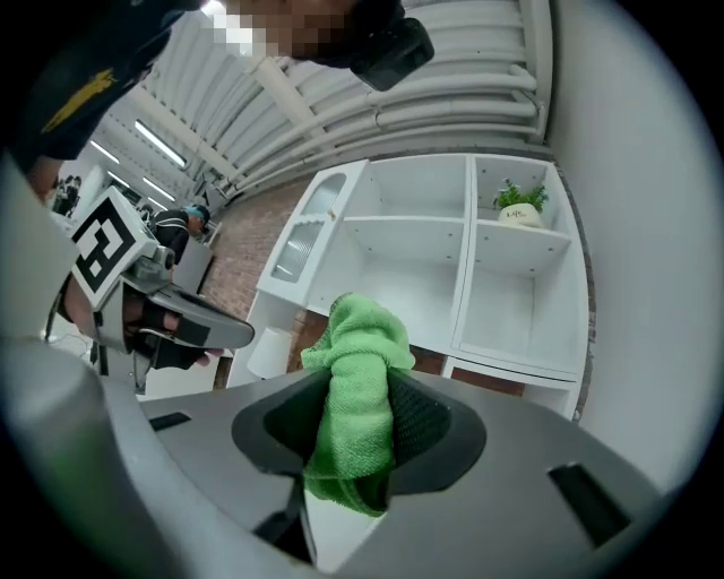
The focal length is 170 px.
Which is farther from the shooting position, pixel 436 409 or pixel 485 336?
pixel 485 336

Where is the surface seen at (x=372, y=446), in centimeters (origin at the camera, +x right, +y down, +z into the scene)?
(0.5, 8.8, 7.5)

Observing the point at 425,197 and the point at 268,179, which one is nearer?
the point at 425,197

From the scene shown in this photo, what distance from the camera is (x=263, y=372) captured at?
1.811 ft

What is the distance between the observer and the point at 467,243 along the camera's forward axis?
360mm

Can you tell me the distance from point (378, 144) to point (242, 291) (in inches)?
62.49

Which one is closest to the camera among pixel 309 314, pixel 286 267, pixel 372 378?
pixel 372 378

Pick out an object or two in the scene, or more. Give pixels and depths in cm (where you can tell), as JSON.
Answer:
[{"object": "green cloth", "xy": [365, 362], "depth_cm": 9.2}, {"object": "small potted plant", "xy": [519, 202]}]

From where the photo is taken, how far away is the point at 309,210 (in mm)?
657

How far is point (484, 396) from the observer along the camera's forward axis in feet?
0.201

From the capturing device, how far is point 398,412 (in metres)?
0.087

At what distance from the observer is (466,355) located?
0.287 meters

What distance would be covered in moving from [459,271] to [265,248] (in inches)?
57.15

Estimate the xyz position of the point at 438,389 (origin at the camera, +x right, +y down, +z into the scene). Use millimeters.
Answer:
(36, 50, 72)

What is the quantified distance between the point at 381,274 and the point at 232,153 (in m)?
2.887

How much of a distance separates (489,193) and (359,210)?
1.691 feet

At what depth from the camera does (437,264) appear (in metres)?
0.617

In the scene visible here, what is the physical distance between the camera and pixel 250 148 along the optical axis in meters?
1.623
